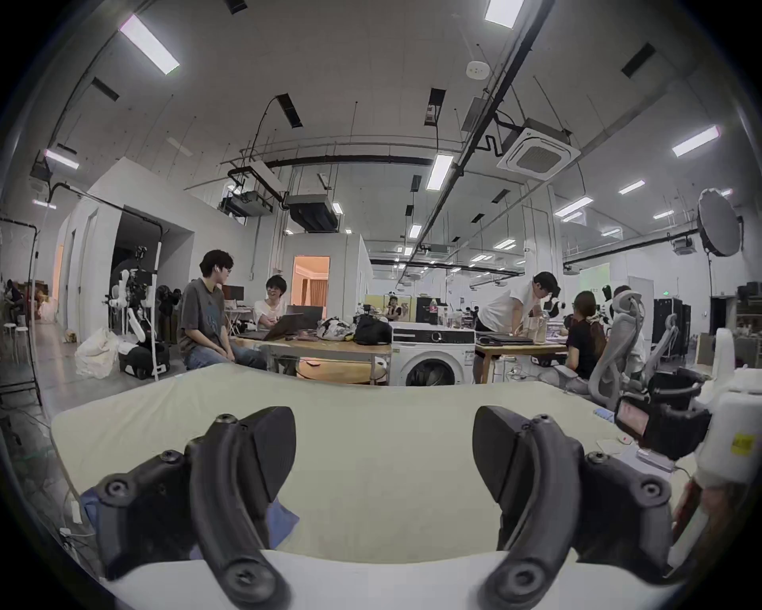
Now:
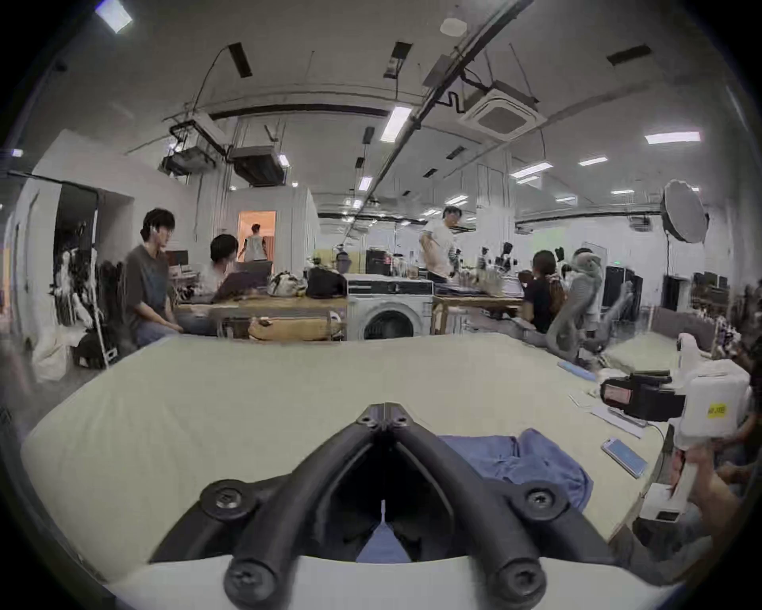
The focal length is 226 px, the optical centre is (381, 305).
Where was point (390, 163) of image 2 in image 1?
[438, 210]
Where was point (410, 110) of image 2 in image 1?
[452, 157]
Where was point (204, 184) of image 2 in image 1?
[262, 226]
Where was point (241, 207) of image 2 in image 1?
[296, 251]
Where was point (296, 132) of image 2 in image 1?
[347, 181]
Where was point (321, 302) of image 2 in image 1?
[367, 348]
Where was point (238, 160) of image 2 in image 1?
[294, 206]
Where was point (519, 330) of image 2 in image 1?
[561, 377]
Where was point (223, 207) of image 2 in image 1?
[279, 250]
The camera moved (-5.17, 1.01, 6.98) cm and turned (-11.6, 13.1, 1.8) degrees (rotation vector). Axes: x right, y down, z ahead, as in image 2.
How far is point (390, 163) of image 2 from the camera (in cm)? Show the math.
In image 1: (438, 210)
Lens distortion: too large to triangulate
Estimated depth ~ 507.8 cm
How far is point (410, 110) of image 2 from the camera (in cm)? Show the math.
In image 1: (452, 157)
Lens distortion: too large to triangulate
Estimated depth ~ 257.4 cm
